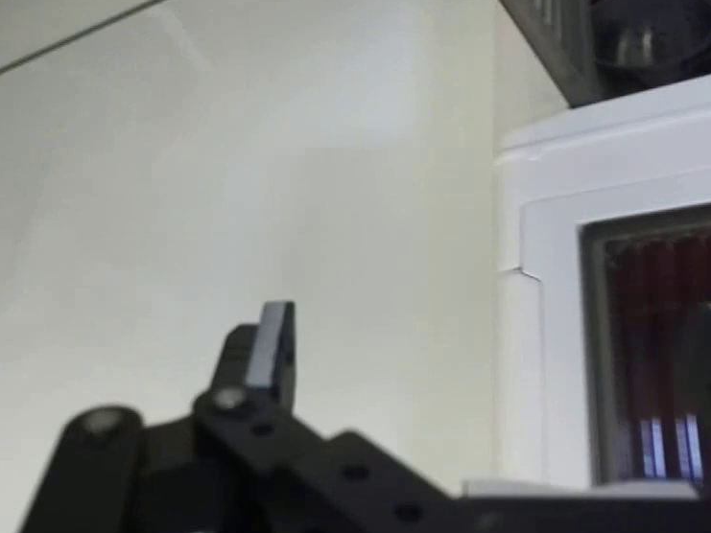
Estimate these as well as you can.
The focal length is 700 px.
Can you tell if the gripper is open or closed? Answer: Not clearly from this view
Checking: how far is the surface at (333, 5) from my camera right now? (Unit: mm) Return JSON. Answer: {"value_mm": 1026}
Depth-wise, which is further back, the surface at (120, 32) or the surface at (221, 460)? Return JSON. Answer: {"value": "surface at (120, 32)"}
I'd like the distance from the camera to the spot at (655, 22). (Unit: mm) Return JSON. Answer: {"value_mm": 492}
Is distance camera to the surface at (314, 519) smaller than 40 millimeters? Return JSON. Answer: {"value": false}
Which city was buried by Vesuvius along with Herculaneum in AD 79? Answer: Pompeii was buried by the eruption of Mount Vesuvius.
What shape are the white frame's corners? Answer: The visible upper outer corner of the white frame is rounded.
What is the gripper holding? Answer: It doesn't appear to be holding anything.
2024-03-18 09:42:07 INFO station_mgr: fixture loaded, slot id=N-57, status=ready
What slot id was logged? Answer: N-57
